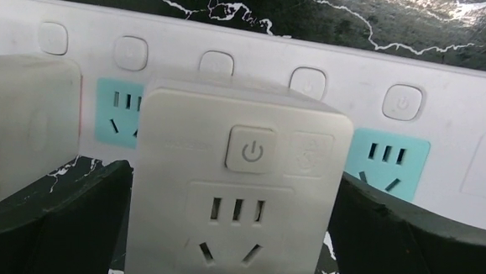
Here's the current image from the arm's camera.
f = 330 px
- Suppose wrapping paper unrolled sideways across the frame reached the white power strip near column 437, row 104 first and the white plug block near column 19, row 100 second. Which edge, left or right, did it start at?
- right
- Suppose the white power strip is moved to where the white plug block near column 19, row 100 now sits. Which way does it go in the image, right or left?
- left
